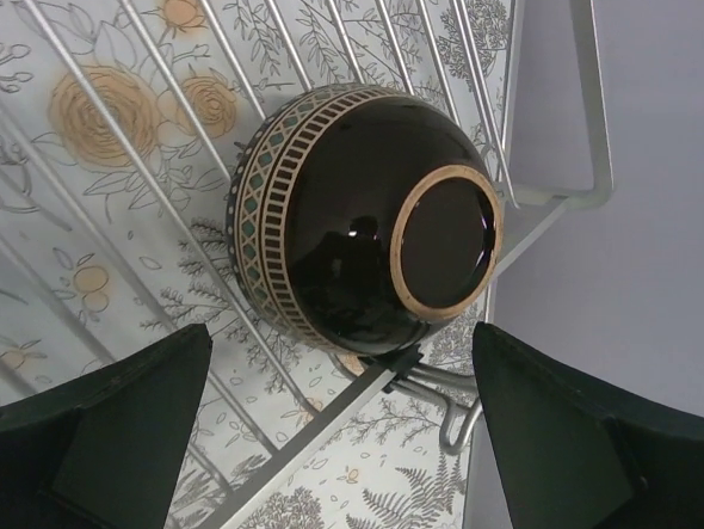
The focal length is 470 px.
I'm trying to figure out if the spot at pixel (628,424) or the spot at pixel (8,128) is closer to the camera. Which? the spot at pixel (628,424)
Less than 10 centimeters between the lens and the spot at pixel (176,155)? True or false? false
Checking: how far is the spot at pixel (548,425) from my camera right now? about 9.4 centimeters
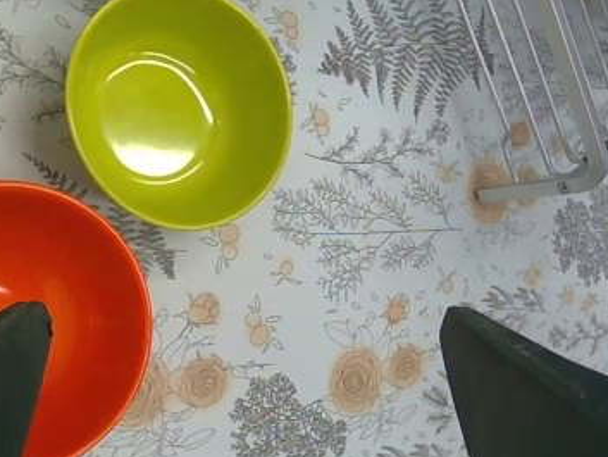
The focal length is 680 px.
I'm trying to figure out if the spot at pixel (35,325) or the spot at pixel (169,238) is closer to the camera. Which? the spot at pixel (35,325)
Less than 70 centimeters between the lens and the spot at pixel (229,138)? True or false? true
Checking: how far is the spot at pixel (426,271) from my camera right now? about 45.8 centimeters
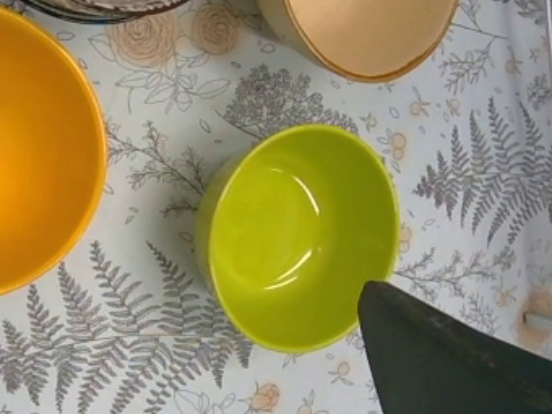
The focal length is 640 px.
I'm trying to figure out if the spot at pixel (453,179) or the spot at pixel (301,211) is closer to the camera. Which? the spot at pixel (301,211)
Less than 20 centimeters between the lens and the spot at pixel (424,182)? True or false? false
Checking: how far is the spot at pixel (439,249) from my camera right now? about 43.9 centimeters
